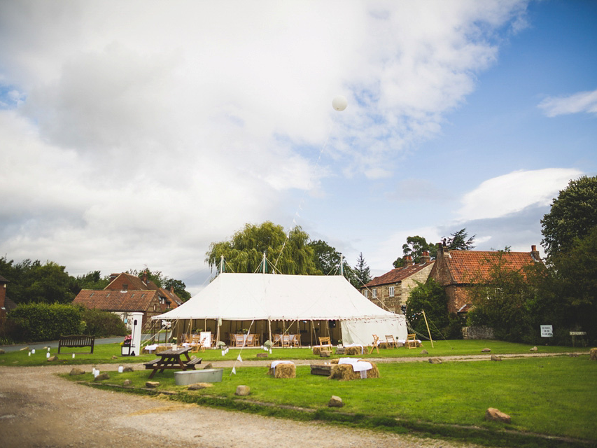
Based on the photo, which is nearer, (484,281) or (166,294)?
(484,281)

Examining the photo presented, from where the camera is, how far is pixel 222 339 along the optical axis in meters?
24.0

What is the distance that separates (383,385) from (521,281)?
1882 centimetres

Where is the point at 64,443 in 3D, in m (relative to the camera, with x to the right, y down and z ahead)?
(-2.83, 2.66, 5.07)

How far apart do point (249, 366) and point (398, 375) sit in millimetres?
5059

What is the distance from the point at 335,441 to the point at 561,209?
32.8m

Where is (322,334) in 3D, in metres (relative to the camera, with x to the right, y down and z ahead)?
(1.44, 6.51, 24.14)

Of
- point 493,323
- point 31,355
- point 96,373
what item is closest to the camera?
point 96,373

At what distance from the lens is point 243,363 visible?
1419 centimetres

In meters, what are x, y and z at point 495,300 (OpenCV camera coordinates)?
(11.72, 4.58, 24.25)

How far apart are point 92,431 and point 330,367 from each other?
19.8 feet

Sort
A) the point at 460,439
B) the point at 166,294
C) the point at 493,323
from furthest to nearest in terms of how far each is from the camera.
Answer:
the point at 166,294
the point at 493,323
the point at 460,439

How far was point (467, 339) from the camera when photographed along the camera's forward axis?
89.3 ft

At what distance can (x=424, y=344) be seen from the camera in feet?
81.3

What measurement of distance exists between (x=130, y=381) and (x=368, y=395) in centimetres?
548

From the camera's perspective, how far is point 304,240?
3509 centimetres

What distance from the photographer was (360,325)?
73.2 feet

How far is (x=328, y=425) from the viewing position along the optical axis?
6000mm

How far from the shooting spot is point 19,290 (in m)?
46.6

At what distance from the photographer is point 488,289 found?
2485 cm

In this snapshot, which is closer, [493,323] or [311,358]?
[311,358]

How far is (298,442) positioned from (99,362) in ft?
37.7

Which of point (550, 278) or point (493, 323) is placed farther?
point (493, 323)
